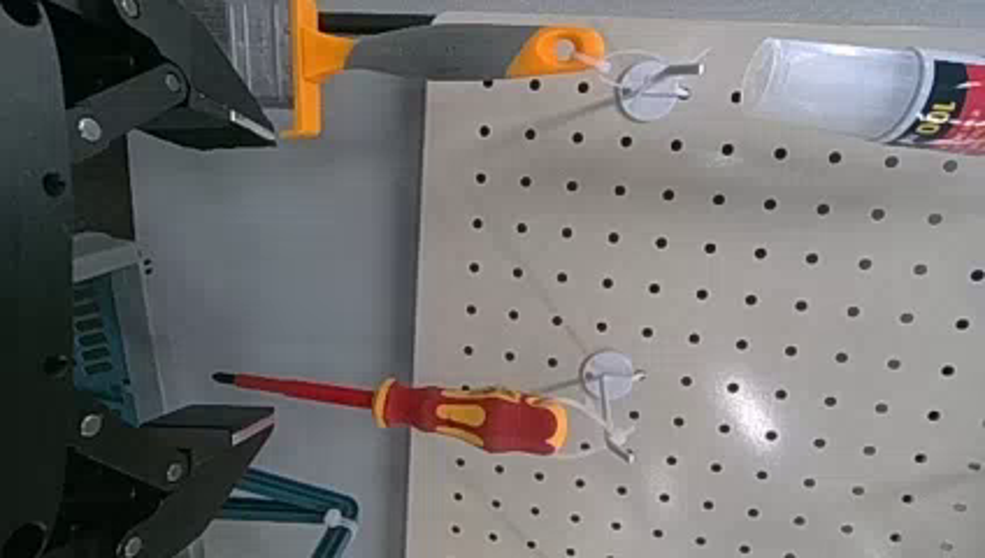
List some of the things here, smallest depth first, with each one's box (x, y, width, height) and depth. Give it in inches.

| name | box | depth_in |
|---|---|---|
| red yellow screwdriver | [214, 372, 353, 84] | 9.8 |
| white pegboard | [407, 19, 578, 539] | 12.0 |
| white hook | [581, 351, 65, 112] | 13.0 |

